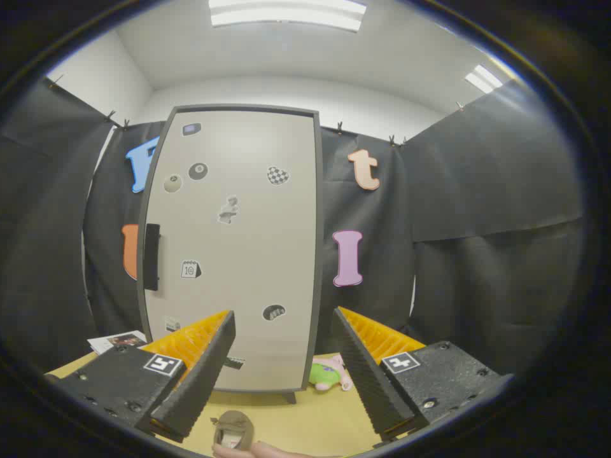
The spot at pixel <114, 196> and the spot at pixel <346, 95>: which one is nearer to the camera?
Options: the spot at pixel <114, 196> | the spot at pixel <346, 95>
-> the spot at pixel <114, 196>
what is distance between the spot at pixel <346, 95> and the spot at pixel <302, 267>
Options: 86.9 centimeters | 169.1 centimeters
-> 169.1 centimeters
Judging from the image, how far is the spot at pixel <228, 384> from the spot at pixel <114, 196>?
Options: 149.2 centimeters | 69.9 centimeters | 102.1 centimeters
-> 102.1 centimeters
Find the distance between the spot at pixel <251, 304> and the camera.
Options: 11.0 centimeters | 19.8 centimeters | 35.4 centimeters
-> 35.4 centimeters
Is the spot at pixel <229, 278> less than 17 centimeters away from where the picture was taken?
Options: Yes | No
-> No
Could you estimate how far the spot at pixel <228, 384> is from the camera?
Options: 72.6 centimeters | 108.3 centimeters | 32.6 centimeters | 48.6 centimeters
-> 32.6 centimeters
what is distance between the spot at pixel <253, 195> and the spot at pixel <251, 304>
Options: 23.5 centimeters | 13.6 centimeters
-> 23.5 centimeters
